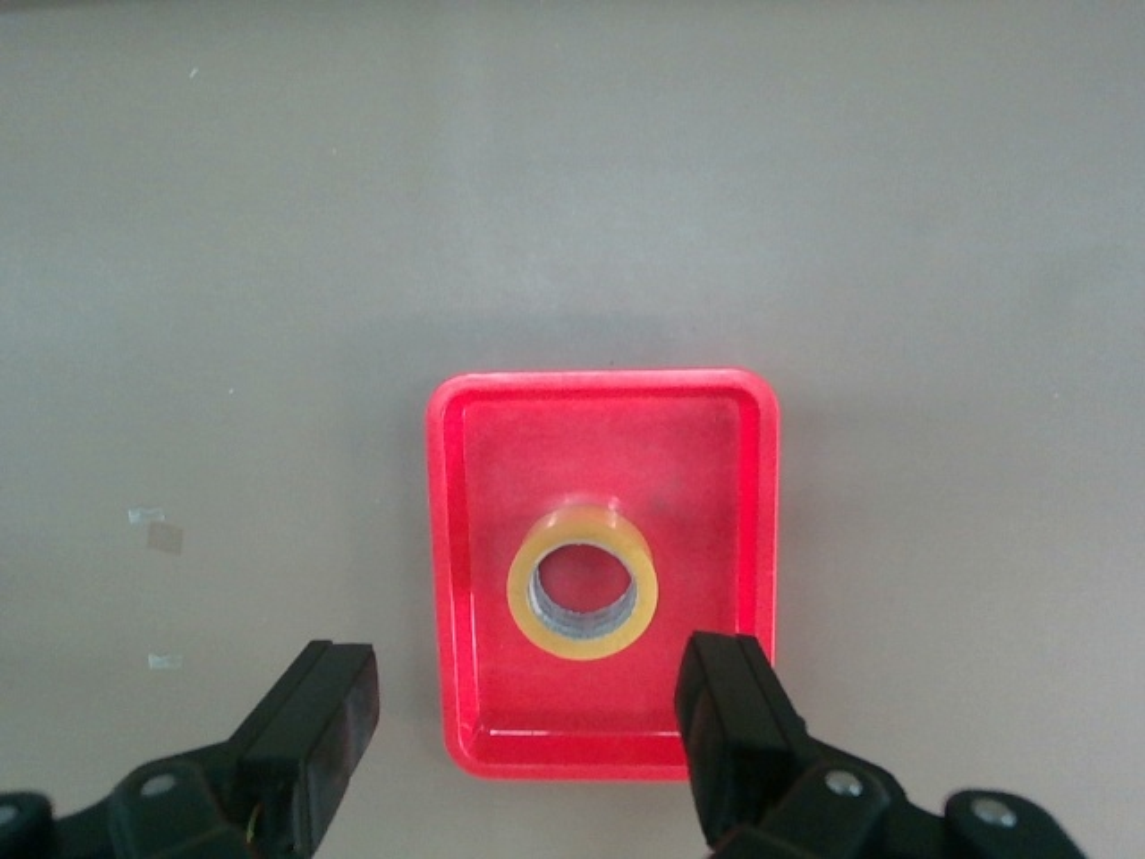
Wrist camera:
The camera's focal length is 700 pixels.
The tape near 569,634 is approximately 11.3cm in width.
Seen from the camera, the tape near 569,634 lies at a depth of 53.4cm.
